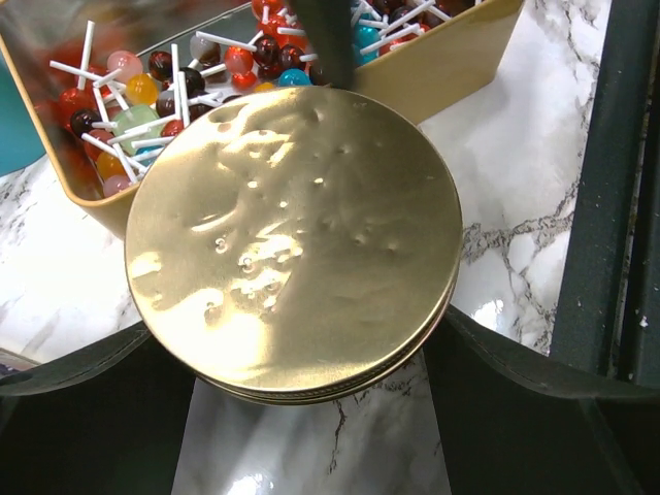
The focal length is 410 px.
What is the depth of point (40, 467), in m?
0.064
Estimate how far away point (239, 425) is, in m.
0.140
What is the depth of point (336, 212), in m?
0.096
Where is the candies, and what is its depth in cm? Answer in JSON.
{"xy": [139, 113], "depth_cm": 17.7}
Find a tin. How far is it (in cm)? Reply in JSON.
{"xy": [464, 62], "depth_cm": 17.0}
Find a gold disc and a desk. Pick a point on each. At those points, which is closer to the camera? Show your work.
Gold disc: at (294, 242), depth ≈ 9.4 cm
Desk: at (536, 206), depth ≈ 16.8 cm
Compare the depths: 9.4 < 16.8
Answer: gold disc
